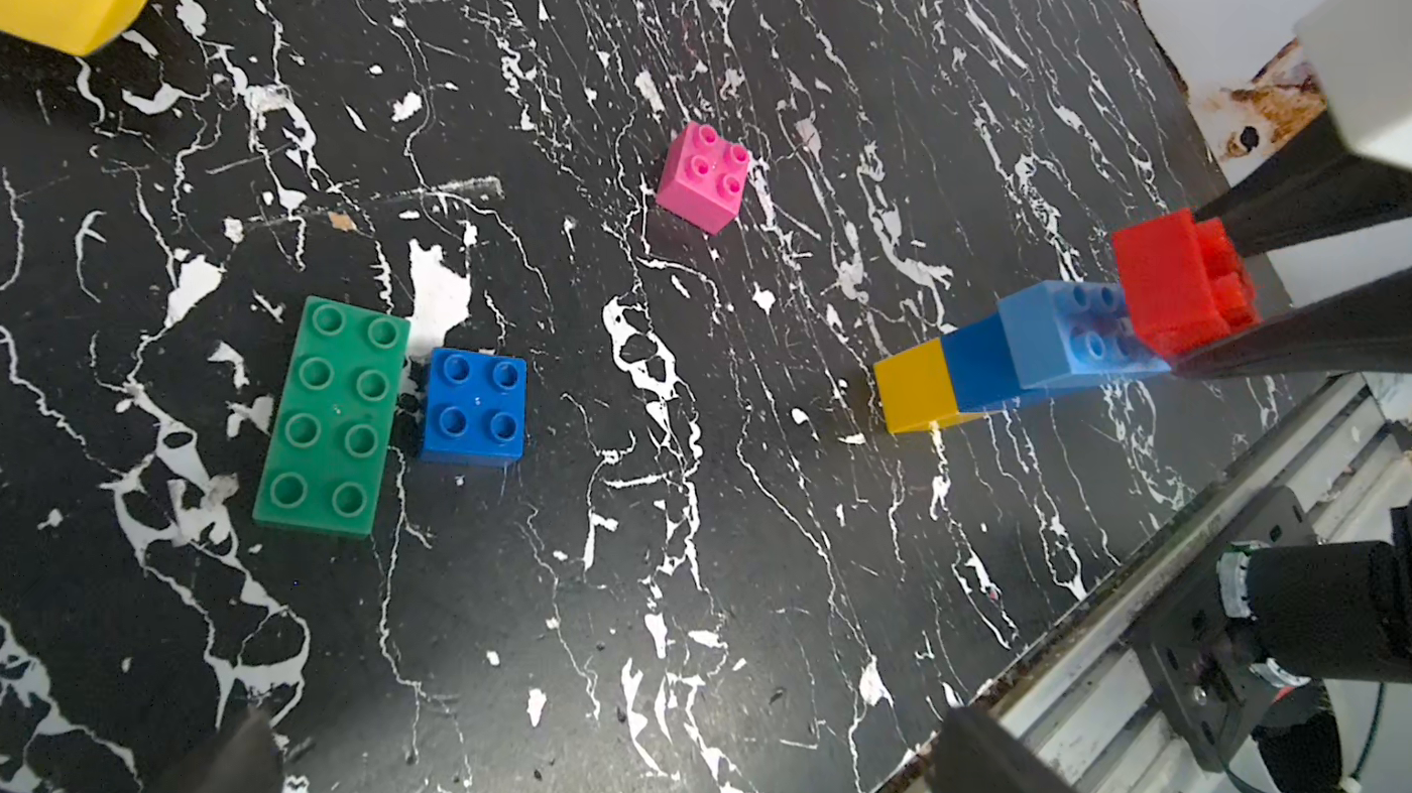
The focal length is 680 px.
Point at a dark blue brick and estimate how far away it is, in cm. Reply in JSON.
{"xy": [475, 408], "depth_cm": 21.5}
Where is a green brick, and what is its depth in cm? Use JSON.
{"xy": [332, 416], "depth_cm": 19.6}
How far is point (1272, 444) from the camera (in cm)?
45.4
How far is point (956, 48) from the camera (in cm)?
42.6
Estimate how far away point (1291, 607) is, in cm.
33.7
